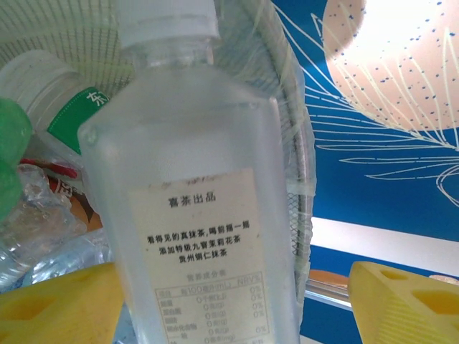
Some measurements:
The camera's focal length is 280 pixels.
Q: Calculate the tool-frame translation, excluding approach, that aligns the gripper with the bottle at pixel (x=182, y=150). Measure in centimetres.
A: left 1.3 and up 4.7
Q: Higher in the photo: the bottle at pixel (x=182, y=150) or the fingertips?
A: the bottle at pixel (x=182, y=150)
